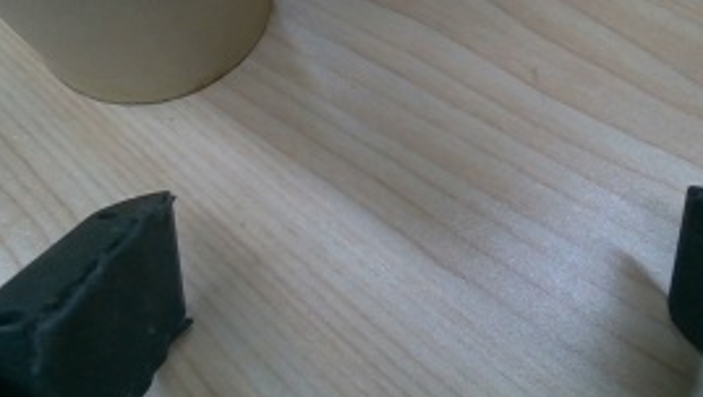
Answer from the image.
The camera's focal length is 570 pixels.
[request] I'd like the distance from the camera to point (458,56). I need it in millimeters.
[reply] The depth is 123 millimeters.
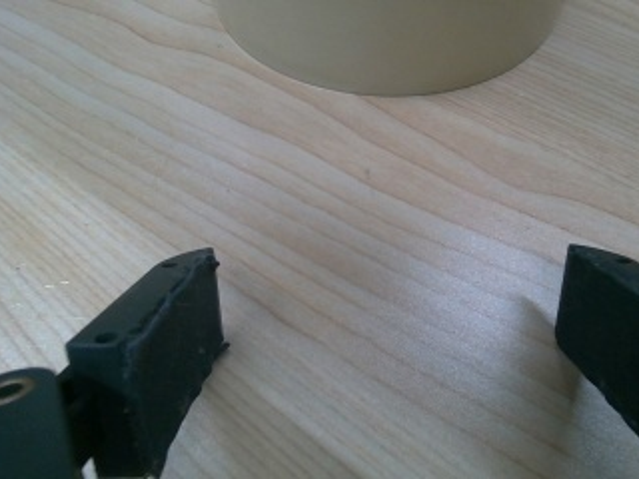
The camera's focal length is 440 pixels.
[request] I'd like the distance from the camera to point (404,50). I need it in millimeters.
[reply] The depth is 123 millimeters.
